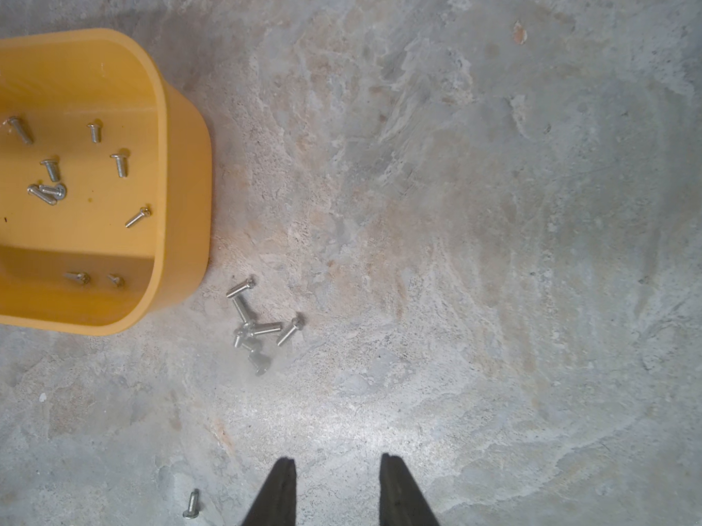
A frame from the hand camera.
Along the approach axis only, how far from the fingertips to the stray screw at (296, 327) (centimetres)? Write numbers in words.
fourteen centimetres
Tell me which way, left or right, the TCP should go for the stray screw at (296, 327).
left
